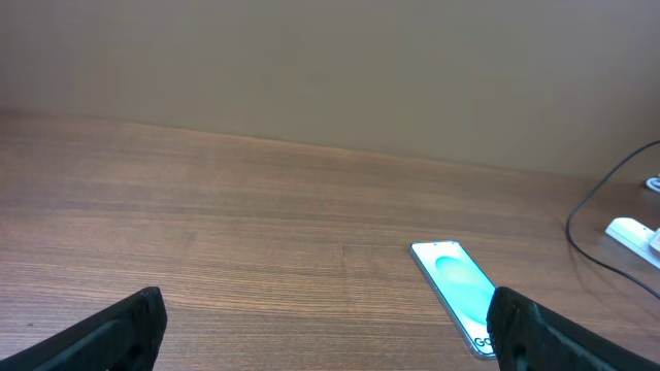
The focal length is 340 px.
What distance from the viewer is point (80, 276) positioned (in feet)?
0.97

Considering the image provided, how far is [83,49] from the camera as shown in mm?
522

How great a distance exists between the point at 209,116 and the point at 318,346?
1.495ft

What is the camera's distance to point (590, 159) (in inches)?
27.45

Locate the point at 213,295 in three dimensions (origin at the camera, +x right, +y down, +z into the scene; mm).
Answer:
(-105, 98, 301)

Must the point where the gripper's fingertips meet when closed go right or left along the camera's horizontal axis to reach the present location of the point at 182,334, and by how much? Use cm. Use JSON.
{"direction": "left", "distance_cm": 11.7}

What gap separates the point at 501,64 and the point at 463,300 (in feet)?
1.45

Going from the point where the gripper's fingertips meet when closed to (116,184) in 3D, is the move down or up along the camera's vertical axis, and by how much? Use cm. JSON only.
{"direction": "up", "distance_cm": 3.6}

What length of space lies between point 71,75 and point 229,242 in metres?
0.43

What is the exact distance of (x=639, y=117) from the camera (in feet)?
2.15

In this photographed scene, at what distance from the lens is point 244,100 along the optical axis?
58.2 cm

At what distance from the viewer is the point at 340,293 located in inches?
12.89

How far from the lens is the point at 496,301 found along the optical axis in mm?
92

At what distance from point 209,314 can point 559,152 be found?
721 mm

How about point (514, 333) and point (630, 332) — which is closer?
point (514, 333)

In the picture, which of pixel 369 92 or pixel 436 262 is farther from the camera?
pixel 369 92

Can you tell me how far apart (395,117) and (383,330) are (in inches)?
16.39

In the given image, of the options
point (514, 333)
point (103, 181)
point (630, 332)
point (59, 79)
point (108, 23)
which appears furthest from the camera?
point (59, 79)

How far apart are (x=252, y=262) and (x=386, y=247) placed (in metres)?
0.16

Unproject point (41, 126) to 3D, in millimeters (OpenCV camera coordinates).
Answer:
(-456, -96, 522)

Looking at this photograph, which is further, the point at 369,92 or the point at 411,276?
the point at 369,92

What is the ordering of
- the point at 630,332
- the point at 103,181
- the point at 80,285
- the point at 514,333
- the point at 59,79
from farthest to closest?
1. the point at 59,79
2. the point at 103,181
3. the point at 630,332
4. the point at 80,285
5. the point at 514,333

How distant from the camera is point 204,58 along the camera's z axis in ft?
1.78

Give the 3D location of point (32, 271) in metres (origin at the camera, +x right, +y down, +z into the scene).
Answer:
(-0.263, 0.075, 0.292)

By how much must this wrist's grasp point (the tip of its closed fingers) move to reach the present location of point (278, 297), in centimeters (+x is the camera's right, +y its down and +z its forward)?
(-4.7, 6.9, 21.6)

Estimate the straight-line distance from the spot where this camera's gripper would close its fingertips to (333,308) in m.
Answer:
0.23

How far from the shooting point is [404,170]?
1.965 feet
